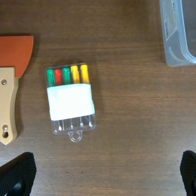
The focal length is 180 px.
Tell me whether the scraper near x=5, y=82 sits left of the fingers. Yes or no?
Yes

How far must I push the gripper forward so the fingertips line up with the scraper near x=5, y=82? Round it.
Approximately 20 cm

